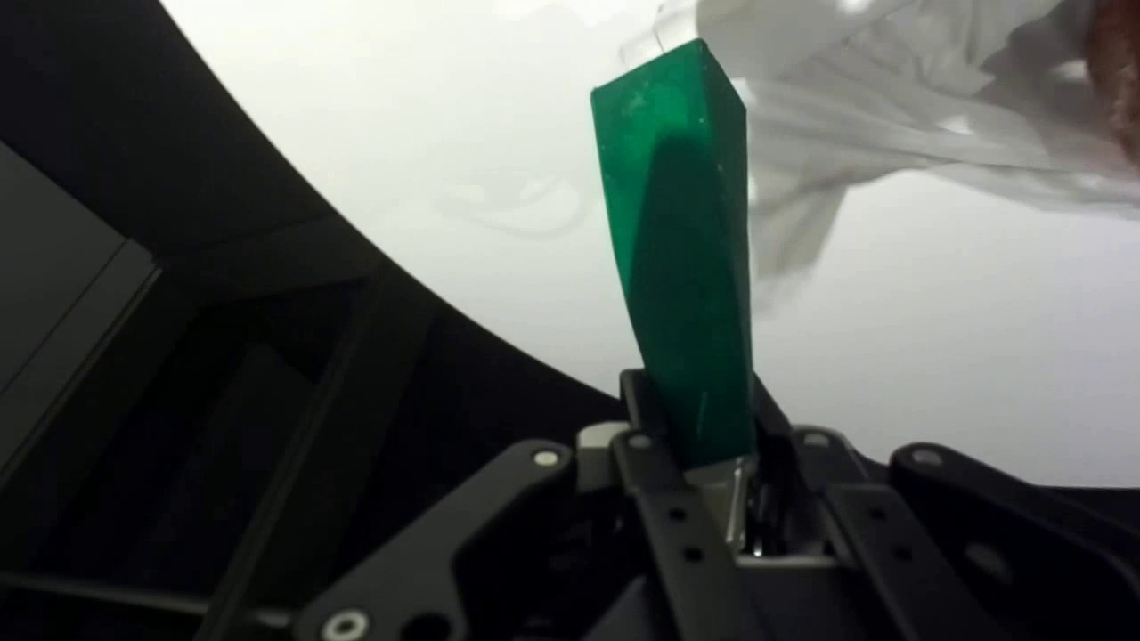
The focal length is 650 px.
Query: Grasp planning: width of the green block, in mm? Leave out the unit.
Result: 29
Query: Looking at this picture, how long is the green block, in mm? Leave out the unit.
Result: 88
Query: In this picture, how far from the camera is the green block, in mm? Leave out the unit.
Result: 137
